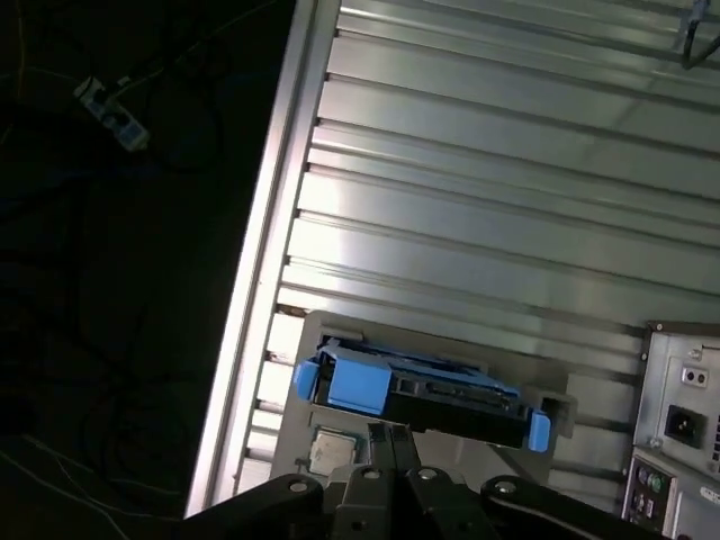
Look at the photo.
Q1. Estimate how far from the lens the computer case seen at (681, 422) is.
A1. About 31.9 cm.

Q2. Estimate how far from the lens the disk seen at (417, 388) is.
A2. About 20.7 cm.

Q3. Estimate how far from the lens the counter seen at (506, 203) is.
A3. About 36.6 cm.

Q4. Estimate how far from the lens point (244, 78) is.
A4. About 119.6 cm.

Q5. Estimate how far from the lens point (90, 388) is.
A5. About 114.6 cm.

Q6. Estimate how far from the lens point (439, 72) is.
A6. About 37.1 cm.

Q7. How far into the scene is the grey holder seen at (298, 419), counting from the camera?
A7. About 34.6 cm.

